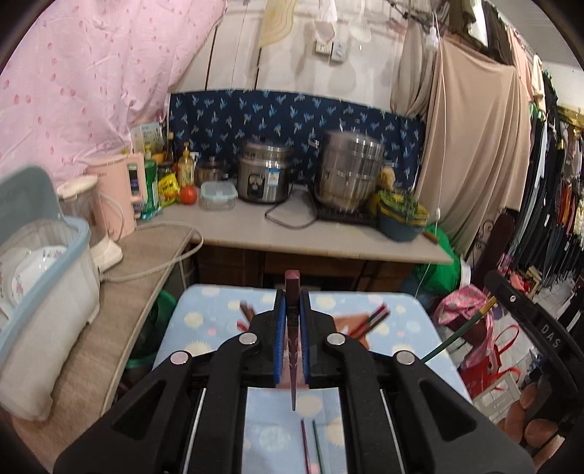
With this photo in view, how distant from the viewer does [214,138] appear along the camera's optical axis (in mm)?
1075

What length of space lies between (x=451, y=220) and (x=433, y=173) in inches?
15.75

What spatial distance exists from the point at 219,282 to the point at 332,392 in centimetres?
69.9

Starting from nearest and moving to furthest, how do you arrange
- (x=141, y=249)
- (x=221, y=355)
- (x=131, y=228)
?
(x=221, y=355) < (x=141, y=249) < (x=131, y=228)

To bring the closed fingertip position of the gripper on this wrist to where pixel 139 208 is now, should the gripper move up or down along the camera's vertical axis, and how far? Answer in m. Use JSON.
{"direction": "up", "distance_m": 0.137}

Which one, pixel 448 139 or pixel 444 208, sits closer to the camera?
pixel 448 139

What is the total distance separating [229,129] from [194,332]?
99.8 centimetres

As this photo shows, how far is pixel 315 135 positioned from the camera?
108.3cm

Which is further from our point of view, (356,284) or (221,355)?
(356,284)

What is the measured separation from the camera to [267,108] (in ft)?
3.262

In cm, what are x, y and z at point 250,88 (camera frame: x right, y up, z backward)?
(-22.8, 81.4, -102.0)

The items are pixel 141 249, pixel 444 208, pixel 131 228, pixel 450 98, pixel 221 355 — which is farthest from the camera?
pixel 444 208

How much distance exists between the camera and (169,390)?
0.051 m

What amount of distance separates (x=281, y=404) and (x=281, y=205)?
804 millimetres

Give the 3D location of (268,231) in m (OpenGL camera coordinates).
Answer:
(-0.084, 0.018, -0.778)

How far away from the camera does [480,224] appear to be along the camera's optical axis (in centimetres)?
107.3

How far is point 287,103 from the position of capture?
3.224 ft

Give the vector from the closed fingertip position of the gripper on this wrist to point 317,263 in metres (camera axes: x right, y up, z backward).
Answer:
(0.097, -0.072, -0.743)

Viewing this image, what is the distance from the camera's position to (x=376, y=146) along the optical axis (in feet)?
2.572

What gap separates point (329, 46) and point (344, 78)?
216mm

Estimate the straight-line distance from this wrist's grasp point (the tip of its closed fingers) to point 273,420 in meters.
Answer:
0.319

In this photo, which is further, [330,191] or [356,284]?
[356,284]

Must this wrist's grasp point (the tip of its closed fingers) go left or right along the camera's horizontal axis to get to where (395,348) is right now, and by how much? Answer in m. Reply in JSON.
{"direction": "right", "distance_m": 0.244}

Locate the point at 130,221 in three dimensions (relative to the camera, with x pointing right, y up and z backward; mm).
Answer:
(-508, 47, -569)

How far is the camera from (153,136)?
89.1cm

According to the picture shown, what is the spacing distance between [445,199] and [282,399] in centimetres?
133.9

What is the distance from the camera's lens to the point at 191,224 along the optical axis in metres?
0.737
